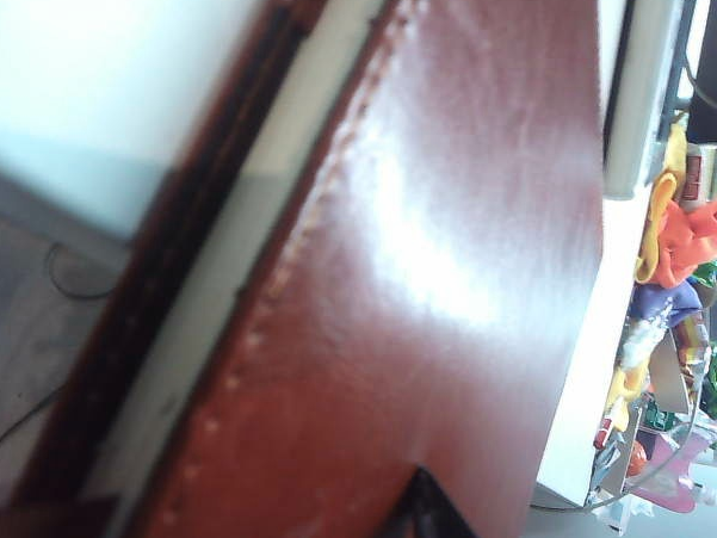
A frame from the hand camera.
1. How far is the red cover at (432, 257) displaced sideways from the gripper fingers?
Right: 2.2 cm.
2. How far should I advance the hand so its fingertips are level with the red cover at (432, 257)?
0.9 cm.
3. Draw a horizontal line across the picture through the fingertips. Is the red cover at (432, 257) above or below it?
Above.
